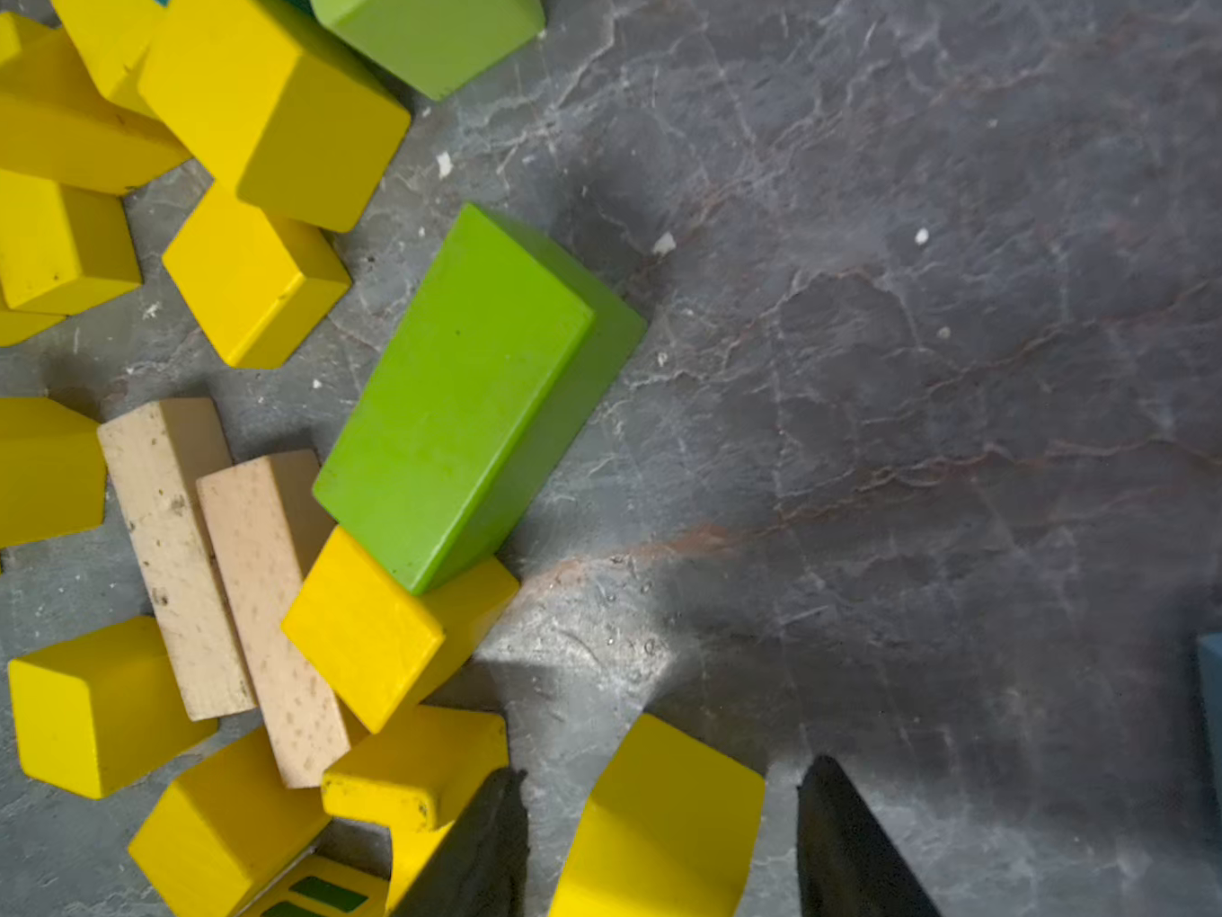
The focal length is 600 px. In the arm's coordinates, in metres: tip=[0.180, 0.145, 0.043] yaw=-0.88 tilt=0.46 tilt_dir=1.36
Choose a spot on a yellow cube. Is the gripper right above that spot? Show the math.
Yellow cube: at (660, 857)
Where the gripper would land: (709, 704)
Offset right in the image ~ -0.002 m
Offset up in the image ~ -0.013 m
Image right, in the arm's axes = (cos(yaw), sin(yaw)) = (cos(-0.88), sin(-0.88)) = (0.637, -0.771)
Image up, in the arm's axes = (-sin(yaw), cos(yaw)) = (0.771, 0.637)
Move = offset right * image right + offset up * image up = -0.002 * (0.637, -0.771) + (-0.013) * (0.771, 0.637) = (-0.011, -0.007) m
Target = tip + move = (0.180, 0.145) + (-0.011, -0.007) = (0.169, 0.138) m
Distance to move = sqrt((-0.011)**2 + (-0.007)**2) = 0.013 m
Lined up (within 0.02 m)? 0.013 < 0.02, so yes
